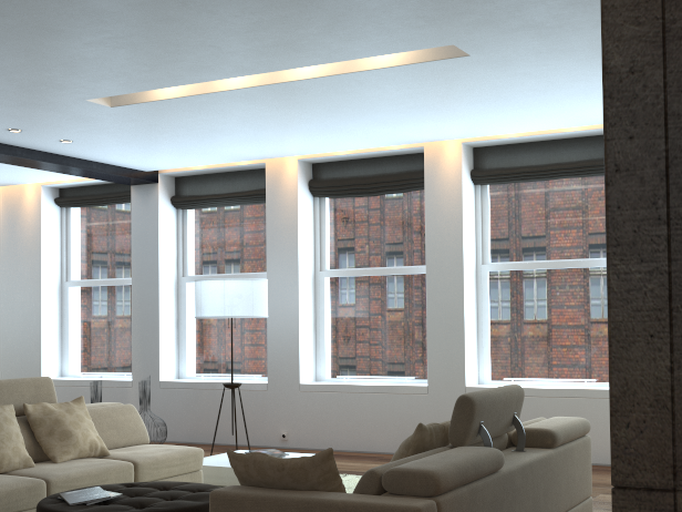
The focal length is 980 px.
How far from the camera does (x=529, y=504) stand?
487cm

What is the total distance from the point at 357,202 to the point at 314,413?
2.24 m

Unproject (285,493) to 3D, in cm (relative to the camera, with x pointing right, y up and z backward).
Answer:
(-23, -99, -409)

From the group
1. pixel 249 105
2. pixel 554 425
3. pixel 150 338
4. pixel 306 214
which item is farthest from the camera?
pixel 150 338

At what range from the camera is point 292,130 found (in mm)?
8717

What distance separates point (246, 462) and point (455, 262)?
5.39 m

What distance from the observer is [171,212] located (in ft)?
37.2

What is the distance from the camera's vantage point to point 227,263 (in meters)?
11.1

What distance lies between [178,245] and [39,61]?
5.10 m

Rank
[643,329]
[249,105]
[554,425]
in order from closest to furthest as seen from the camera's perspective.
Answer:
1. [643,329]
2. [554,425]
3. [249,105]

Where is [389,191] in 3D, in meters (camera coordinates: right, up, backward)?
(0.49, 0.66, -10.03)

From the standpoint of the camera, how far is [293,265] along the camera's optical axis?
10.2 meters

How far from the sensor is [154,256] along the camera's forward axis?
36.6 ft

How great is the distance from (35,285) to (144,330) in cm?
176

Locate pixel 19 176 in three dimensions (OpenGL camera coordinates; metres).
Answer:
(-3.63, 0.89, -11.31)

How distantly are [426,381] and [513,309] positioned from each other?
1159 millimetres

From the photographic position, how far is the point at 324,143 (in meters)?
9.37

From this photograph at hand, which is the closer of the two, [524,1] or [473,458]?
[473,458]

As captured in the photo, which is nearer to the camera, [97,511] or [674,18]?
[674,18]

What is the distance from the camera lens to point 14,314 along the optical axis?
39.9 feet

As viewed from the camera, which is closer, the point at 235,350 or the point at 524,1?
the point at 524,1

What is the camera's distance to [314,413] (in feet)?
32.9

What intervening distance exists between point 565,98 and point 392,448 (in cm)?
391
